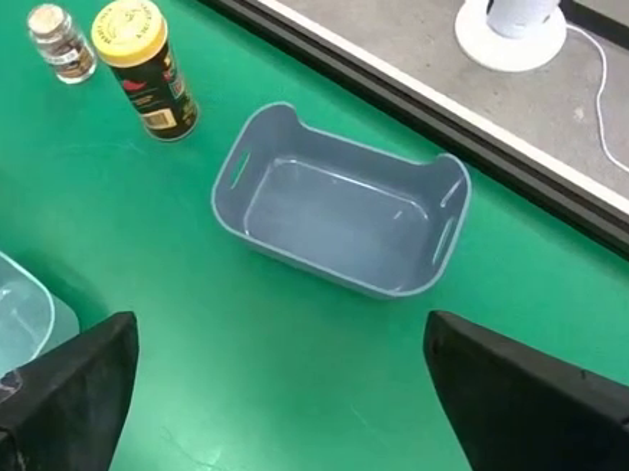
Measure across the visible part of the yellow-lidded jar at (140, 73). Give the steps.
True size ~ 4.2 cm
Edge pixels: (121, 85), (171, 54)
Size in the image = sqrt((171 - 121)**2 + (85 - 54)**2) = 59 px
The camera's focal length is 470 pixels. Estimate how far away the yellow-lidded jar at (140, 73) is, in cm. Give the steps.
Depth = focal length * true size / size in the image = 470 * 4.2 / 59 = 33.5 cm
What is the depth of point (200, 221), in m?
0.38
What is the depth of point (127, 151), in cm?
40.7
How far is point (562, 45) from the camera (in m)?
1.32
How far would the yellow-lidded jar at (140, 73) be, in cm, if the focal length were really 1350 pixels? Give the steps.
Depth = focal length * true size / size in the image = 1350 * 4.2 / 59 = 96.1 cm
